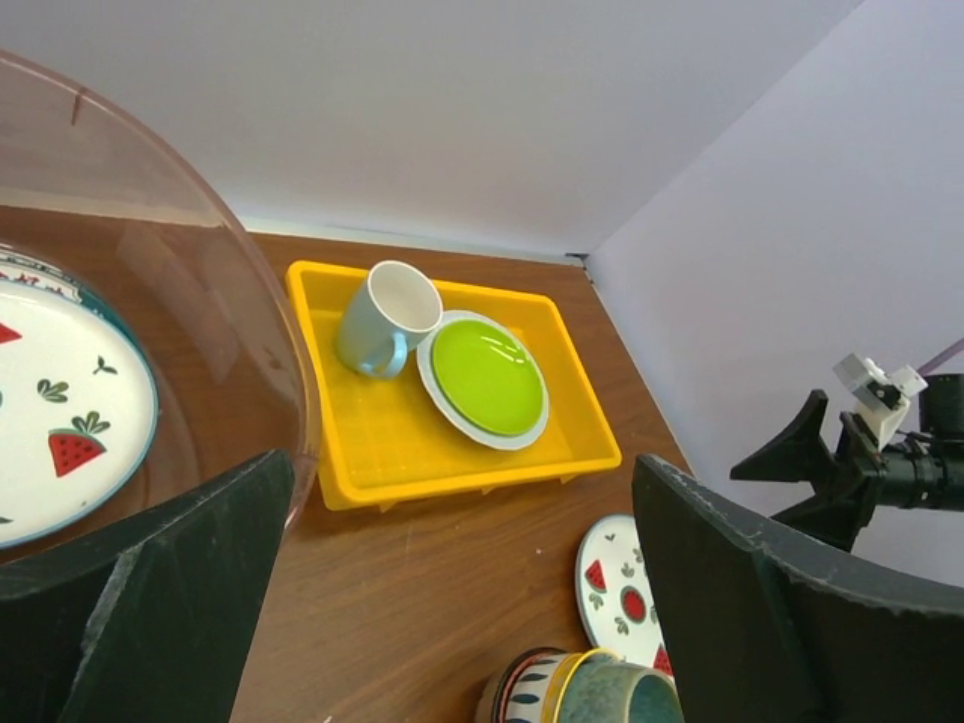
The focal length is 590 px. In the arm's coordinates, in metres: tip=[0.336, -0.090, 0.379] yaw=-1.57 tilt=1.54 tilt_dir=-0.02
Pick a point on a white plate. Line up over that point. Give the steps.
White plate: at (79, 405)
Where the gripper would land: (166, 701)
Error right in the image ≈ -0.120 m
Error up in the image ≈ 0.165 m
Image right, in the arm's axes = (cos(yaw), sin(yaw)) = (cos(-1.57), sin(-1.57)) = (0.001, -1.000)
Image up, in the arm's axes = (-sin(yaw), cos(yaw)) = (1.000, 0.001)
Move = error right × image right + error up × image up = -0.120 × (0.001, -1.000) + 0.165 × (1.000, 0.001) = (0.165, 0.120) m
Target = tip + move = (0.336, -0.090) + (0.165, 0.120) = (0.501, 0.030) m
Length of the move = √(0.165² + 0.120²) = 0.204 m
Lined up before the move (within 0.02 m)? 0.204 ≥ 0.02, so no
